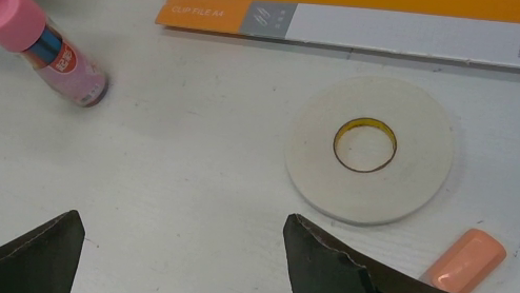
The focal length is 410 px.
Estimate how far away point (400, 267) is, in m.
0.261
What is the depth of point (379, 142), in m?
0.289
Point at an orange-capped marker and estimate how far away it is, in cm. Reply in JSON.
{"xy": [470, 260], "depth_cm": 23.6}
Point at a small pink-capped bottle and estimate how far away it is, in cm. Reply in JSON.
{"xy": [4, 11], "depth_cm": 29.0}
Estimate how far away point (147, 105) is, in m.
0.373
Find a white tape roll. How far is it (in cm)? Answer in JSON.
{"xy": [376, 197], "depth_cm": 27.3}
